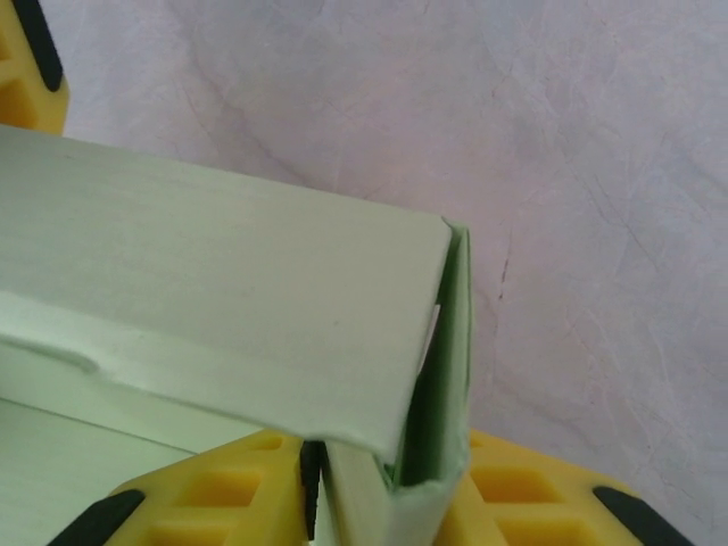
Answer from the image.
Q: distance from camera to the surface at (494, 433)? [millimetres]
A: 148
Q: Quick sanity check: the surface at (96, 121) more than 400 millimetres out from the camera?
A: No
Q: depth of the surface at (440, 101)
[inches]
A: 8.1
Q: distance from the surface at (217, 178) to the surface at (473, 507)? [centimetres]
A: 5.9
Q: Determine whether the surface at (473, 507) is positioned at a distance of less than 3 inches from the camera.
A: Yes
